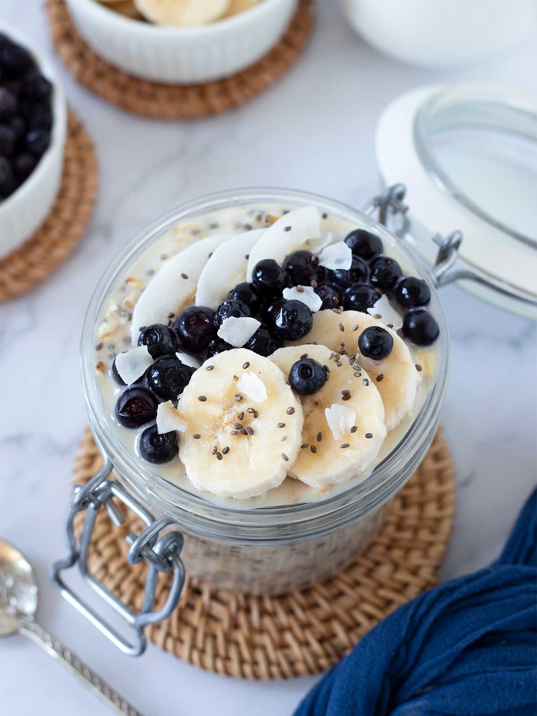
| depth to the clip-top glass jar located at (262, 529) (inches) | 11.8 |
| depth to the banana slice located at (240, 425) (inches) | 11.7 |
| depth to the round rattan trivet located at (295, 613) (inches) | 14.2 |
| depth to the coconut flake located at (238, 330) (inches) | 11.8 |
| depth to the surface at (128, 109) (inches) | 17.8 |
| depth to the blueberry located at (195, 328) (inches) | 12.0 |
